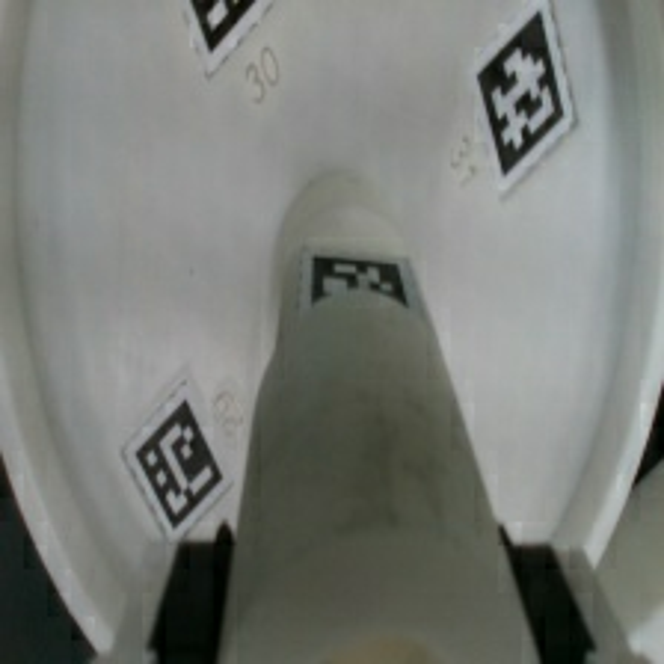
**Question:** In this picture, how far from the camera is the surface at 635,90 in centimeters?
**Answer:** About 13.5 cm

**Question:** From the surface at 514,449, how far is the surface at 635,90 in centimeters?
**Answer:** About 7.2 cm

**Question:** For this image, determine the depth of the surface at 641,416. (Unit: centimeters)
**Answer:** About 14.8 cm

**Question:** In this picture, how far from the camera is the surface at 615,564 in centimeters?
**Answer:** About 16.8 cm

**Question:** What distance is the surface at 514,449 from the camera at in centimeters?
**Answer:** About 16.0 cm

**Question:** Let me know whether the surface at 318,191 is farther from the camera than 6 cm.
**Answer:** Yes

